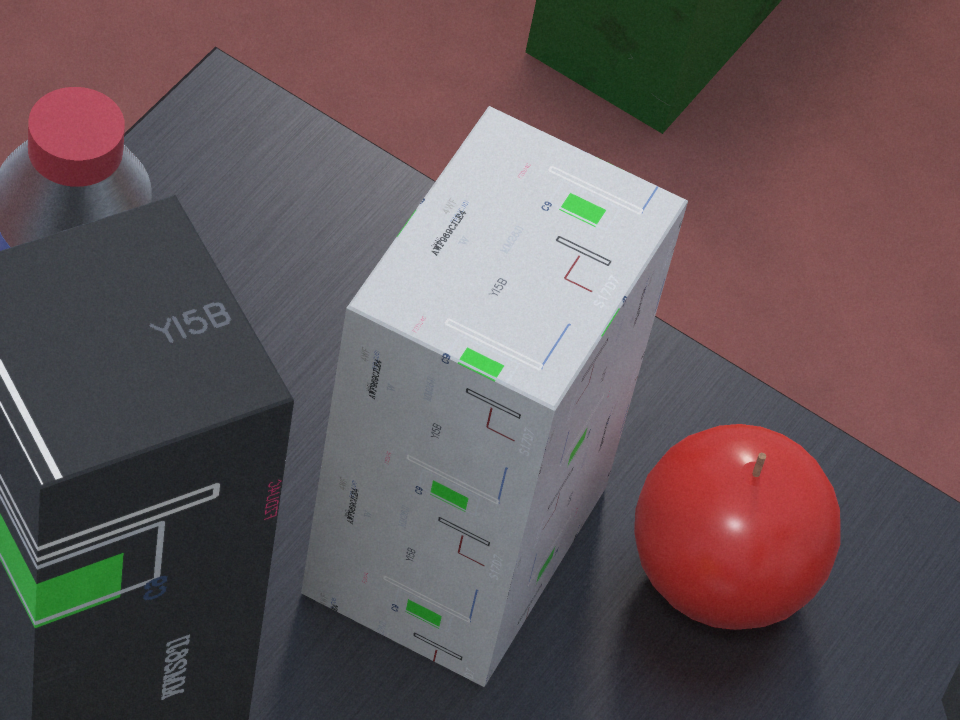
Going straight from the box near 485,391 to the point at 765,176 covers 136.5 centimeters.
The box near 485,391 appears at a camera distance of 93.0 centimeters.
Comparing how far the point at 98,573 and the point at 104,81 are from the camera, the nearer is the point at 98,573.
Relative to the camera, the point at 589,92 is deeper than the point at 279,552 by 123.3 centimeters.
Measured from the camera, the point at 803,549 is 103.1 centimeters away.
